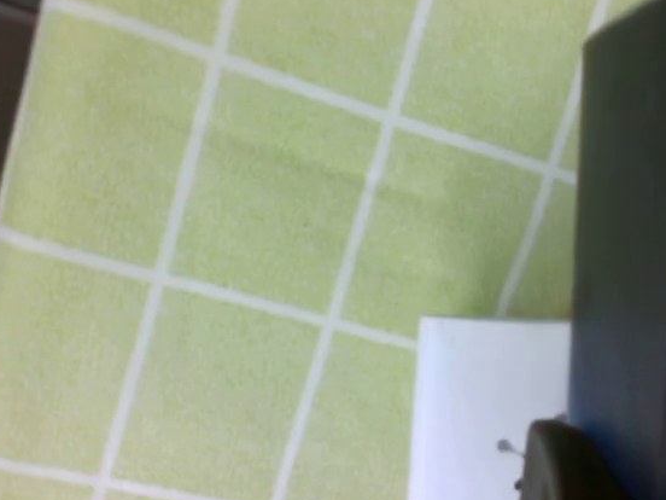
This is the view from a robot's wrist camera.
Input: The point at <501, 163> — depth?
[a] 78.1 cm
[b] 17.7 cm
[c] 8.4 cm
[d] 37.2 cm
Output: [b] 17.7 cm
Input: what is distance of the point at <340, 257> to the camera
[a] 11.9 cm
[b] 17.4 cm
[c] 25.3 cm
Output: [b] 17.4 cm
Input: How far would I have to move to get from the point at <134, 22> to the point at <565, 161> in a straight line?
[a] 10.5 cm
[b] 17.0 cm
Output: [a] 10.5 cm
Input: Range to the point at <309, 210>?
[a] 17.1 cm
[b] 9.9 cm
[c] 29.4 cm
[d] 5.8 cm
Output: [a] 17.1 cm
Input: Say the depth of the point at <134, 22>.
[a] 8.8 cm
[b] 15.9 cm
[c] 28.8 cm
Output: [b] 15.9 cm
